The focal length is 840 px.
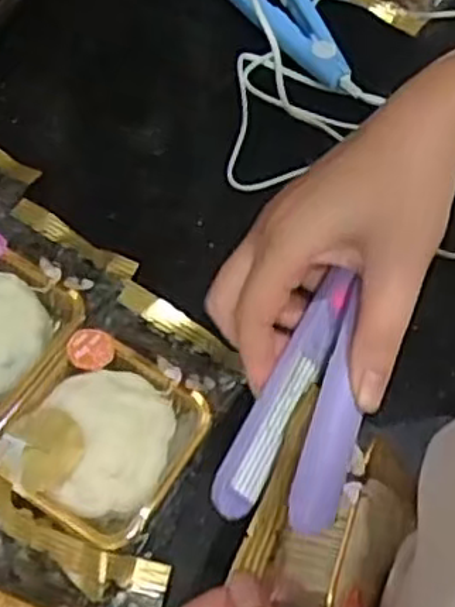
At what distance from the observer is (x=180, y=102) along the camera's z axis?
2.569 ft

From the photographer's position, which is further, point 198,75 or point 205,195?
point 205,195

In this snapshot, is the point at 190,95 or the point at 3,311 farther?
the point at 190,95

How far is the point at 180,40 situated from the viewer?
72.5 centimetres

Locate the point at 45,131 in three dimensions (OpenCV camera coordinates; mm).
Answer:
(-170, -161, 785)

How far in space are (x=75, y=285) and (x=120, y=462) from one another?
10.4cm

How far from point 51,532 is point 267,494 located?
0.127m

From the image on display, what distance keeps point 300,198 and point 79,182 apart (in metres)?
0.514

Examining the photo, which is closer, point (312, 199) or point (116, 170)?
point (312, 199)

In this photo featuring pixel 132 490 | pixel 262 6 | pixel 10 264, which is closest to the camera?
pixel 132 490

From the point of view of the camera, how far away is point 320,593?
0.368m

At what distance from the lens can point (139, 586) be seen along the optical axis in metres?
0.415

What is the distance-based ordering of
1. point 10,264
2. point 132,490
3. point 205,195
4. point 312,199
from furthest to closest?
point 205,195 > point 10,264 > point 132,490 > point 312,199

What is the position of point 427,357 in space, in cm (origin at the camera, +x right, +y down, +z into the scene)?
(11.8, 3.2, 50.0)

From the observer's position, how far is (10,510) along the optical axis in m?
0.431

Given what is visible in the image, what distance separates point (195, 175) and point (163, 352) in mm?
400

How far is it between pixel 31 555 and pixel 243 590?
0.131 m

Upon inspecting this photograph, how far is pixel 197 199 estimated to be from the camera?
858 millimetres

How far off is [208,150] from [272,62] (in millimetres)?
235

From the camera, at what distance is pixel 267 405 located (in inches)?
14.73

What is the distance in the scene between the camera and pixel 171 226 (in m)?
0.868

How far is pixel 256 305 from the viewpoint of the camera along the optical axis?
35.9 cm

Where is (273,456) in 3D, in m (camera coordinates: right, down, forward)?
(0.020, 0.064, 0.367)
